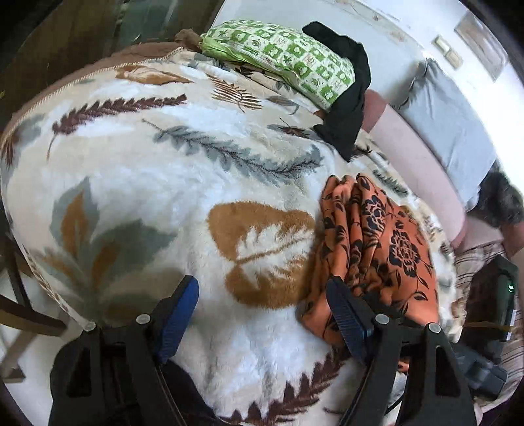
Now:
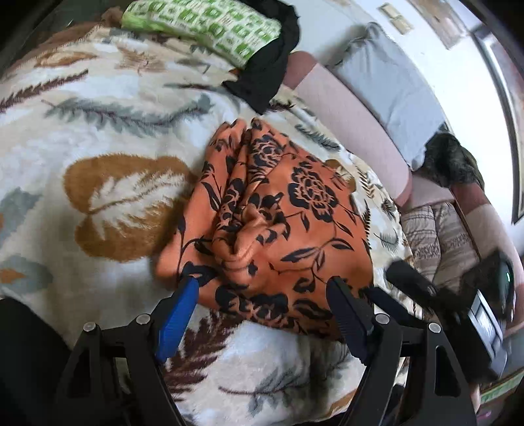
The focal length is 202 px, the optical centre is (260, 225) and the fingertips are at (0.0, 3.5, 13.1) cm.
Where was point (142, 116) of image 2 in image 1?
[261, 161]
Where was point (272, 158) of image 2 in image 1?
[380, 221]
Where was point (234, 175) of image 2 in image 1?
[355, 236]
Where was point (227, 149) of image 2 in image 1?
[343, 206]
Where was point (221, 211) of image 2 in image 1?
[352, 270]
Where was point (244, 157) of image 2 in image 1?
[357, 217]
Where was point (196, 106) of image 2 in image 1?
[311, 159]
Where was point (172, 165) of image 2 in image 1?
[304, 220]
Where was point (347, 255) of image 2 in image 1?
[423, 304]
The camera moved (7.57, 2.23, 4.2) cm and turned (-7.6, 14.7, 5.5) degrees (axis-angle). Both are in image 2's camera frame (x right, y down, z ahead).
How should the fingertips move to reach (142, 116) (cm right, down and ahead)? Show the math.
Match in image 1: (261, 161)
Lens distortion: too large to triangulate
Depth ≈ 19.0 cm
Right of the camera ≈ -14.7 cm
Down from the camera ≈ -13.5 cm
Offset = (right, down, depth) - fingertips = (-14.7, -13.5, 19.0) - (0.0, 3.5, 13.1) = (-14.7, -17.0, 5.9) cm
Between the fingers? no
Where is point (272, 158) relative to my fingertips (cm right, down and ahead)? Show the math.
Match in image 1: (380, 221)
Lens distortion: too large to triangulate
Depth ≈ 21.1 cm
Right of the camera ≈ 1.2 cm
Down from the camera ≈ -7.4 cm
Offset = (right, down, depth) - fingertips = (1.2, -7.4, 21.1) - (0.0, 3.5, 13.1) = (1.2, -10.9, 8.0) cm
Between the fingers? no
